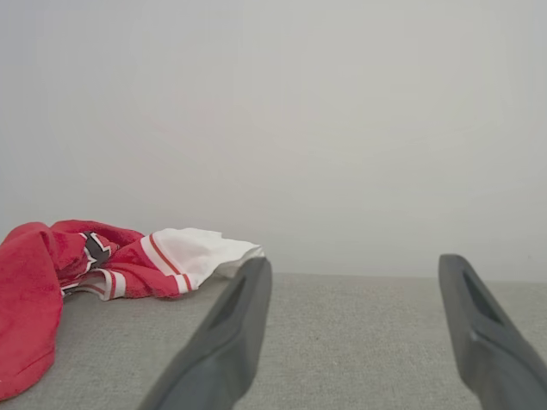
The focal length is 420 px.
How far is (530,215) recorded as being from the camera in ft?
2.196

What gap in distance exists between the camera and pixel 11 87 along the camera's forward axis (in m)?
0.595

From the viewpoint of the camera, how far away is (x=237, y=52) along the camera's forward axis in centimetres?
57.7

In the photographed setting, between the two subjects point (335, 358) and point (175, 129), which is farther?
point (175, 129)

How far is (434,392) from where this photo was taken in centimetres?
29.5

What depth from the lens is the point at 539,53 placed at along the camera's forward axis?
1.871ft

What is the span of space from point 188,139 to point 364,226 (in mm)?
296

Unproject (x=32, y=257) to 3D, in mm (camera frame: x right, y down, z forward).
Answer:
(-185, 40, 366)

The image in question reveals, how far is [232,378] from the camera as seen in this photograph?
7.9 cm

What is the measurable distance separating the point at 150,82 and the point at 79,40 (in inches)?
3.67

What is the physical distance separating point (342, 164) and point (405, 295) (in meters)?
0.269

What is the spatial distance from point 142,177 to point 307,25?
1.029 feet

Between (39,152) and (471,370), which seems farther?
(39,152)

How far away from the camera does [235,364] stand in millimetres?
79

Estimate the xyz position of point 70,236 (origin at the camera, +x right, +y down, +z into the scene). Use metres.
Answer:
(-0.177, 0.027, 0.412)

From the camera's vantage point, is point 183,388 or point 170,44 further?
point 170,44

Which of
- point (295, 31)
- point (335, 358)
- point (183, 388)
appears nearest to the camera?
point (183, 388)

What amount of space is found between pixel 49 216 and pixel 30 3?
0.279m

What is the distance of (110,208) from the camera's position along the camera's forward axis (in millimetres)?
655

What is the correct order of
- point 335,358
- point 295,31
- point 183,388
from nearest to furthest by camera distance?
point 183,388 → point 335,358 → point 295,31

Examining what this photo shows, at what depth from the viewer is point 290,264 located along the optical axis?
2.266 ft

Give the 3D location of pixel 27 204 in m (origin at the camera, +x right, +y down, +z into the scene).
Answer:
(-0.336, -0.001, 0.652)

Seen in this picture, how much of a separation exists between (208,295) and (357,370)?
0.568 ft
